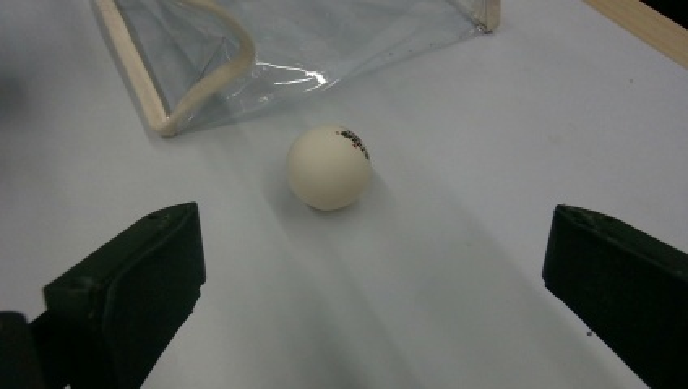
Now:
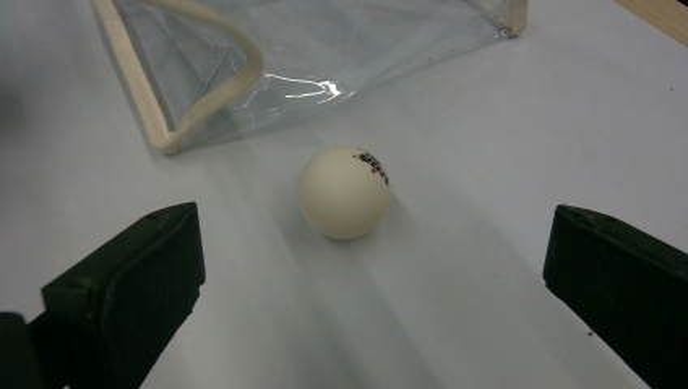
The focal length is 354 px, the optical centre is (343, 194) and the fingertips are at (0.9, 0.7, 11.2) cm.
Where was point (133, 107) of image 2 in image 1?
[132, 93]
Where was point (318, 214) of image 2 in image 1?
[306, 188]
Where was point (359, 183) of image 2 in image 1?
[341, 158]
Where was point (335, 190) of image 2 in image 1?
[319, 163]
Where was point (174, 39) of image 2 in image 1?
[169, 31]
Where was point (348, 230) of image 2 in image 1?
[332, 201]
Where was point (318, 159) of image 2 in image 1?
[304, 137]
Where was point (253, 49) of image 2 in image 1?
[246, 37]
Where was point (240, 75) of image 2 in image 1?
[233, 62]
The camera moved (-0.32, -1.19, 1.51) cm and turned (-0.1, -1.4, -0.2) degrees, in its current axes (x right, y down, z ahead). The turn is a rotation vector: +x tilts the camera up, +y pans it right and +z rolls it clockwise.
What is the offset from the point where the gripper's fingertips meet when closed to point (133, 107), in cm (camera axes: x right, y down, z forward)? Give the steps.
Match in image 1: (132, 93)
Lens distortion: small
With the camera's turn undone = (132, 93) rotated by (0.1, 1.4, 0.2) degrees = (144, 93)
Disparity in y = 93 − 107 = -14 px
Pixels from centre = 93 − 194 = -101 px
Depth = (focal length × move down − pixels from centre × move ahead) ÷ disparity = (354 × (-1.19) − (-101) × 1.51) ÷ (-14) = (-421.26 − (-152.51)) ÷ (-14) = -268.75 ÷ (-14) = 19.2 cm
Right of the camera = (x − centre x) × depth ÷ focal length = (133 − 343) × 19.2 ÷ 354 = -11.4 cm
Down from the camera = (y − centre y) × depth ÷ focal length = (107 − 194) × 19.2 ÷ 354 = -4.7 cm
Offset = (right, down, depth) − fingertips = (-11.4, -4.7, 19.2) − (0.9, 0.7, 11.2) = (-12.3, -5.4, 8.0) cm
Would closing now pinch that exact spot? no
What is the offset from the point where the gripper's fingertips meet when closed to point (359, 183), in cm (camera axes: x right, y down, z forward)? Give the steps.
Match in image 1: (341, 158)
Lens distortion: small
With the camera's turn undone = (341, 158) rotated by (0.1, 1.4, 0.2) degrees = (350, 157)
Disparity in y = 157 − 183 = -26 px
Pixels from centre = 157 − 194 = -37 px
Depth = (focal length × move down − pixels from centre × move ahead) ÷ disparity = (354 × (-1.19) − (-37) × 1.51) ÷ (-26) = (-421.26 − (-55.87)) ÷ (-26) = -365.39 ÷ (-26) = 14.1 cm
Right of the camera = (x − centre x) × depth ÷ focal length = (359 − 343) × 14.1 ÷ 354 = 0.6 cm
Down from the camera = (y − centre y) × depth ÷ focal length = (183 − 194) × 14.1 ÷ 354 = -0.4 cm
Offset = (right, down, depth) − fingertips = (0.6, -0.4, 14.1) − (0.9, 0.7, 11.2) = (-0.3, -1.1, 2.9) cm
Would closing now pinch that exact spot? no
